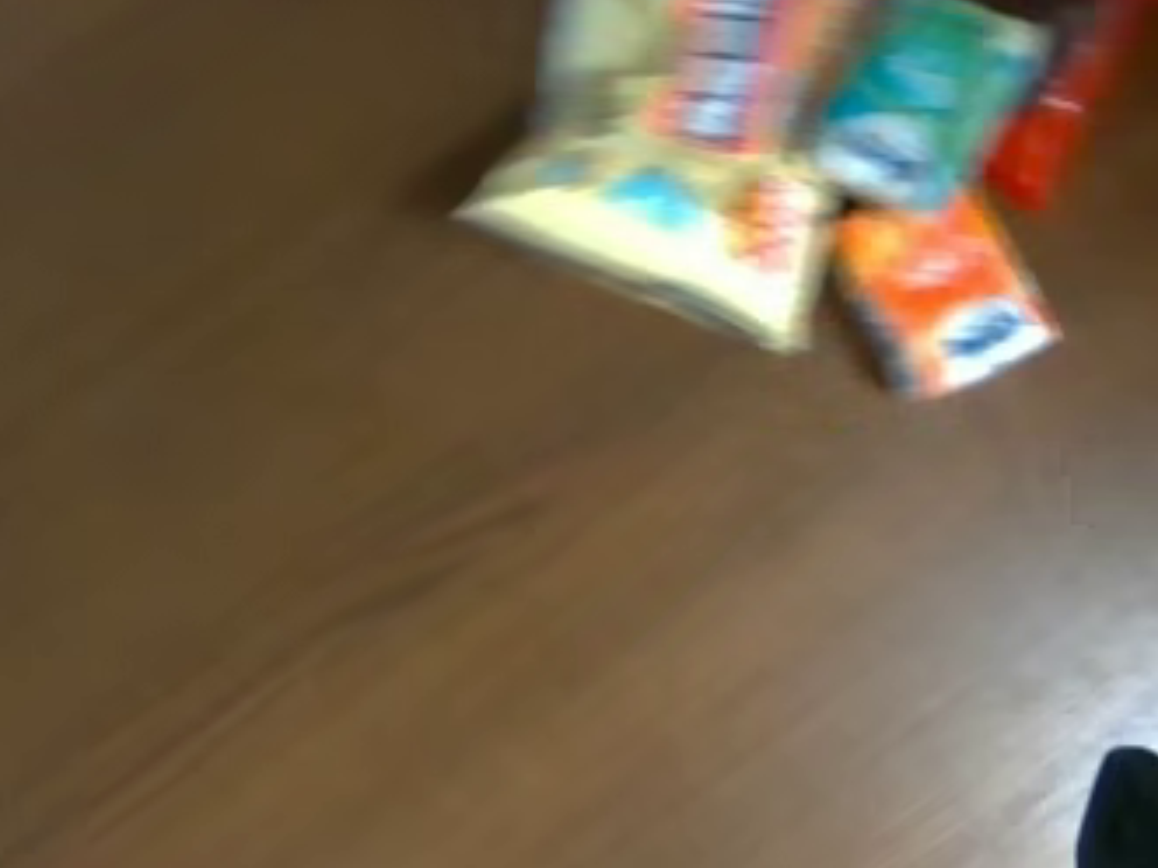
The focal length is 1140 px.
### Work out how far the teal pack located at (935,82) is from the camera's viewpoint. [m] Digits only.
0.424

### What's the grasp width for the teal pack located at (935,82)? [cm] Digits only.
5.7

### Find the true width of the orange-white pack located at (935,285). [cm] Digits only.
6.5

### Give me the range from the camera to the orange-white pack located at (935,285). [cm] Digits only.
43.7

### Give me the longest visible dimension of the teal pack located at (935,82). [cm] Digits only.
8.1

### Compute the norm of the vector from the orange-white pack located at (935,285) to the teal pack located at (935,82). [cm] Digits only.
7.6

